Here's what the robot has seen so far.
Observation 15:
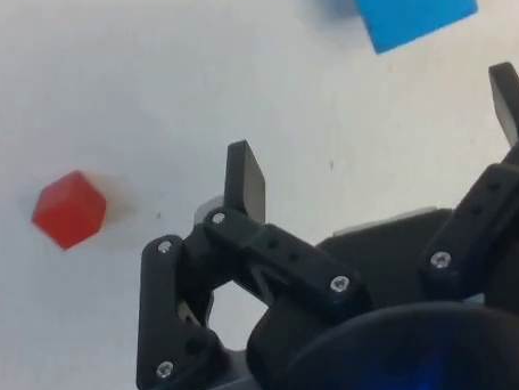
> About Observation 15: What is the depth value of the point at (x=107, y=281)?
47.3 cm
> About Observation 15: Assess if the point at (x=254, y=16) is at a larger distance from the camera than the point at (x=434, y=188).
no
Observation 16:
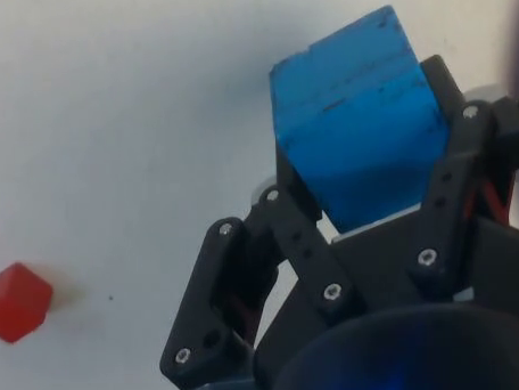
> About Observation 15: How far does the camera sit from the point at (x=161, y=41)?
37.6 cm
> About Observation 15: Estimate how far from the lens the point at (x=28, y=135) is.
40.7 cm
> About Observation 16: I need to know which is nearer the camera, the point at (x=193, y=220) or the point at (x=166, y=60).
the point at (x=166, y=60)
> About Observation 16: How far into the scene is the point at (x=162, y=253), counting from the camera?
40.4 cm
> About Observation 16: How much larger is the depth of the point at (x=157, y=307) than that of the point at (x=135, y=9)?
10.7 cm
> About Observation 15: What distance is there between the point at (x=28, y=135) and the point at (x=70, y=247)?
8.4 cm
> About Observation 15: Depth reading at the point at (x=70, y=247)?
45.5 cm
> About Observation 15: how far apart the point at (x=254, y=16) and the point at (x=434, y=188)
16.0 cm
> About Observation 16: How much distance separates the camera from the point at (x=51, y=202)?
38.0 cm
